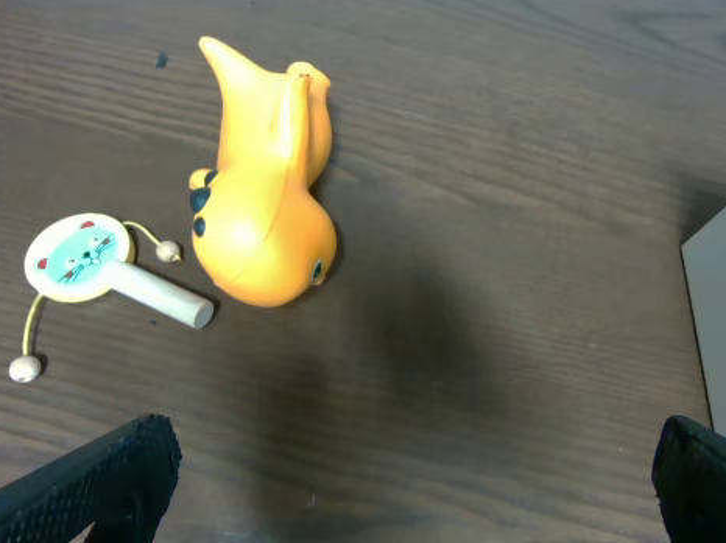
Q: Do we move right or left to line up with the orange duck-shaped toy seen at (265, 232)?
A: left
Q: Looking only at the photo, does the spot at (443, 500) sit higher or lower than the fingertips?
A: lower
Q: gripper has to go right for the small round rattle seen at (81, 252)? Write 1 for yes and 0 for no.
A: 0
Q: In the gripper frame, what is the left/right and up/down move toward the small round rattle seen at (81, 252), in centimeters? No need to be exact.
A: 17 cm left / 4 cm down
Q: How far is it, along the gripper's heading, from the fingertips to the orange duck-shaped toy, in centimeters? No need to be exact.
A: 13 cm
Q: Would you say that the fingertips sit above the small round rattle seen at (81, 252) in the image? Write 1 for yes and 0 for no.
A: 0
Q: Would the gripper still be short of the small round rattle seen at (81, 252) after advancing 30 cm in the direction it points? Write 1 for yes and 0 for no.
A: 0
